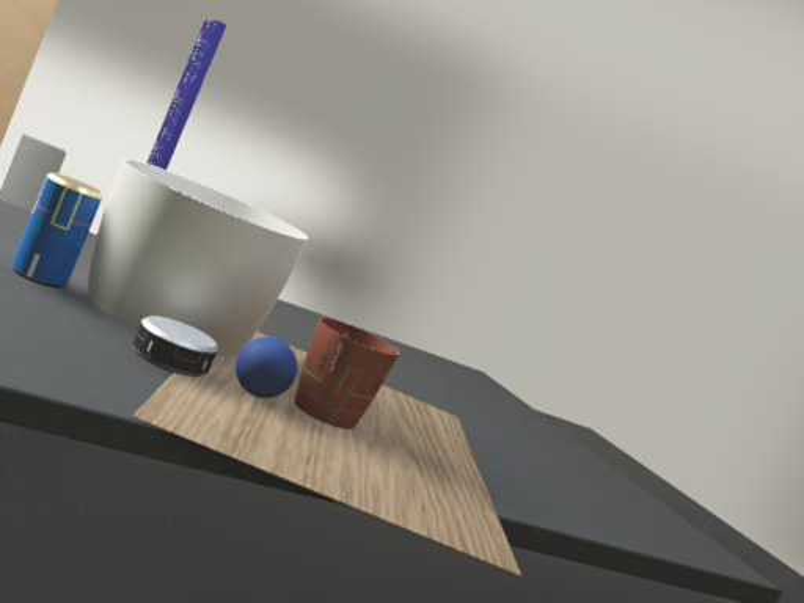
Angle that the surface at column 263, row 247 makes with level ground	89°
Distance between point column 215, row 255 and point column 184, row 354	13 cm
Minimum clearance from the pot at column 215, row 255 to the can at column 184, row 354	2 cm
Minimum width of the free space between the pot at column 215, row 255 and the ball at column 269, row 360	7 cm
